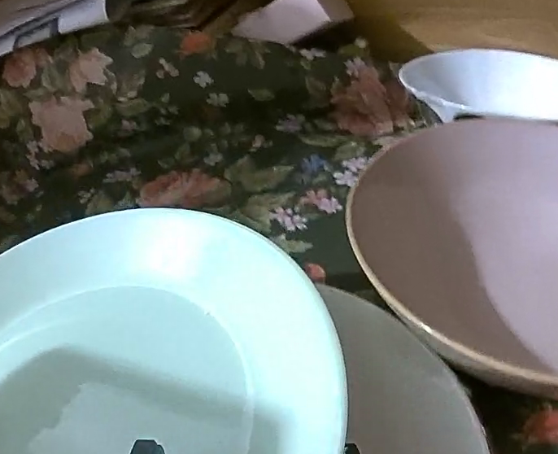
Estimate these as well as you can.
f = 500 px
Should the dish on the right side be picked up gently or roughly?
Gently
From this vantage point, how far off is the large pink bowl at pixel (538, 251), in inches? Return JSON.
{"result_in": 8.6}
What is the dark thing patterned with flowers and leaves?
Cloth
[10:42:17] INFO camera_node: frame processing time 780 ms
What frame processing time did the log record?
The log recorded a frame processing time of 780 ms.
Can you tell how far the point at (304, 117) is from the camera, in inches? Return JSON.
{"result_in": 14.4}
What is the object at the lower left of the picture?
A pale mint-green plate
Tell me the distance from the viewpoint to the pale green plate at pixel (108, 333). In inches, please. Return JSON.
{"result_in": 6.3}
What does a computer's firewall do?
Blocks unwanted network traffic
Which is at a greater distance from the camera, the white plate at pixel (416, 446) or the point at (38, 40)? Return JSON.
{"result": "point at (38, 40)"}
